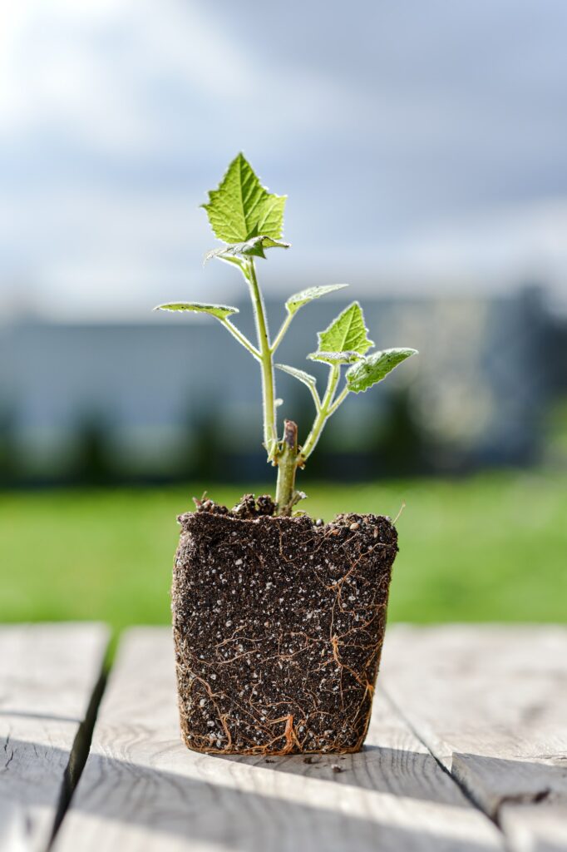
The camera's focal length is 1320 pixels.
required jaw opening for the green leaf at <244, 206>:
1.1 inches.
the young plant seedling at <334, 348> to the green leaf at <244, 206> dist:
2.5 inches.
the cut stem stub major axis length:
1.3 inches.
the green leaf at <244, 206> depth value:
18.3 inches.
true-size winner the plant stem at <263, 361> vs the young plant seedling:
The young plant seedling.
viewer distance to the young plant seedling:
19.2 inches.
